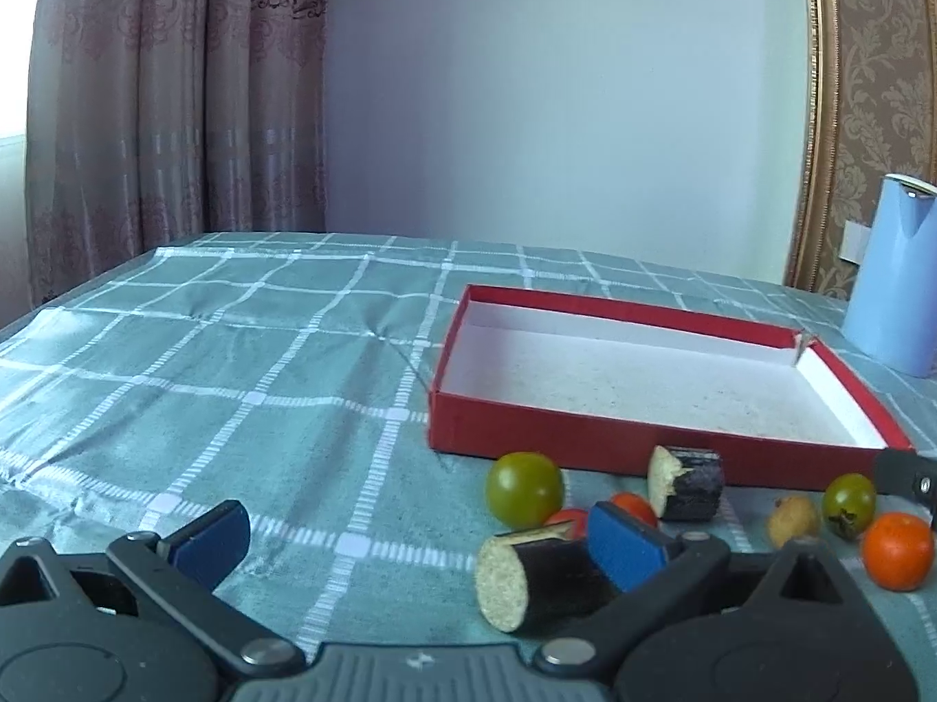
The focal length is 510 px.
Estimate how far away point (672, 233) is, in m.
1.069
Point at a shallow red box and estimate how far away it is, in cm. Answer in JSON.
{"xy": [641, 444], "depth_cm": 23.3}
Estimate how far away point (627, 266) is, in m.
0.656
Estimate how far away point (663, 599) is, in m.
0.071
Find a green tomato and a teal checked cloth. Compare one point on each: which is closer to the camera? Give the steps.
Green tomato: at (525, 487), depth: about 20.5 cm
Teal checked cloth: at (194, 386), depth: about 31.0 cm
Compare the depths: 20.5 < 31.0
Answer: green tomato
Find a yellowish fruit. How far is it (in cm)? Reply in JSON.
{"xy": [792, 521], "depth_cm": 18.3}
